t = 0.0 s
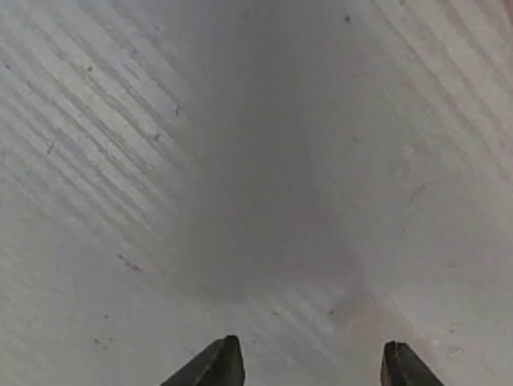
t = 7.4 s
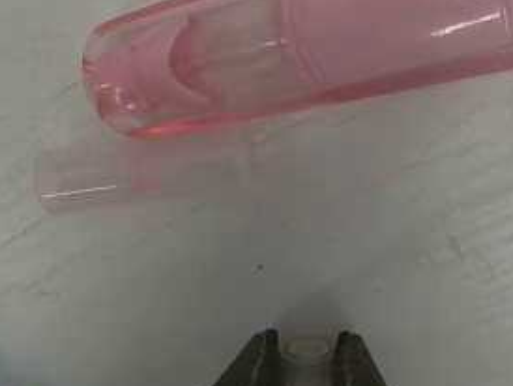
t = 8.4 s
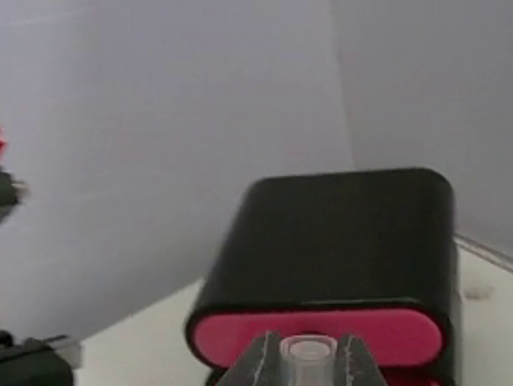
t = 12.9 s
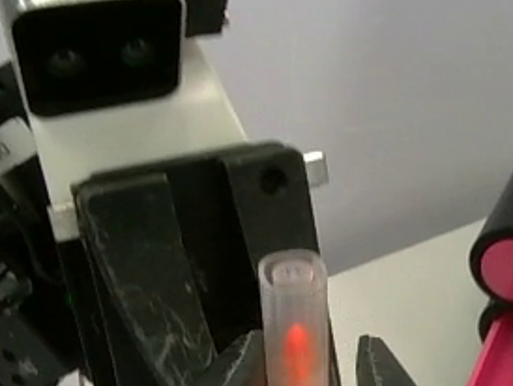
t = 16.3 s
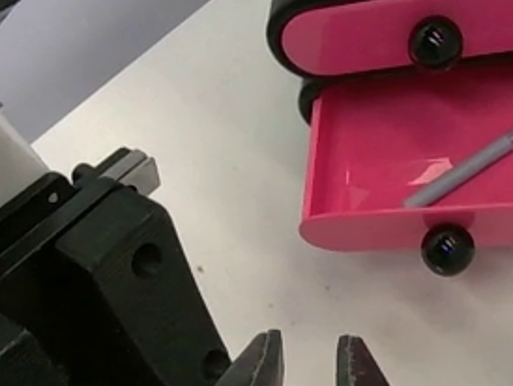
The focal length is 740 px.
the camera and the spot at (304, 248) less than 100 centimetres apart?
Yes
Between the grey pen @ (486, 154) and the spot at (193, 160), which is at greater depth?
The spot at (193, 160)
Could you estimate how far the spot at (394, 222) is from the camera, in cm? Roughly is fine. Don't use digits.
Forty-two centimetres
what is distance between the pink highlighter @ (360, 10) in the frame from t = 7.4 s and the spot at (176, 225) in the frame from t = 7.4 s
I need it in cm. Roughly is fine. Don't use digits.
Five centimetres
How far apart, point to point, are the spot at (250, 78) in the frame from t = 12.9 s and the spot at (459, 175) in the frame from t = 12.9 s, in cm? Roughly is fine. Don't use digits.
Twenty-eight centimetres
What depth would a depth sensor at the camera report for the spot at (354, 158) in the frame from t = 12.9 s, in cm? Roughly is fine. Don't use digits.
Eighty-two centimetres
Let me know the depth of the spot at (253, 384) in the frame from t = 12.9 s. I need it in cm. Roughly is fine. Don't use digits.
Thirteen centimetres
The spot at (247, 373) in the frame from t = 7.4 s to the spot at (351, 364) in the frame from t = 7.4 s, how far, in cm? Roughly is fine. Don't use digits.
Two centimetres
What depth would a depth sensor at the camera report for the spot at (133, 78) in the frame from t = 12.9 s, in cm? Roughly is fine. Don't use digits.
Twenty-one centimetres
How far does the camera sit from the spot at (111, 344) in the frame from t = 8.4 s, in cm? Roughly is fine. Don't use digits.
Eighty-two centimetres
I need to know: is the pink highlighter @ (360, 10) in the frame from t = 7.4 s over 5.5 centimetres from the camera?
Yes
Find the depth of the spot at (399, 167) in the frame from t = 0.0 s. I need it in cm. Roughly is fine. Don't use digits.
Fifteen centimetres
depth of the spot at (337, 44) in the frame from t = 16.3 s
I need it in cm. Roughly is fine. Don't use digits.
Forty-three centimetres
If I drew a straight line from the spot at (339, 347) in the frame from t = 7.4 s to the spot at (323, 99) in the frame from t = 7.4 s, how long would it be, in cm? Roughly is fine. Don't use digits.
Four centimetres
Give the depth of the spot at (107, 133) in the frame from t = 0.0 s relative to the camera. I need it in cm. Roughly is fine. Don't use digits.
Fifteen centimetres
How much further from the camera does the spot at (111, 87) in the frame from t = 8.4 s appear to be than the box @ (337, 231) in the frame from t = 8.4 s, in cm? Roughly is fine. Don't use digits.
Twenty-four centimetres
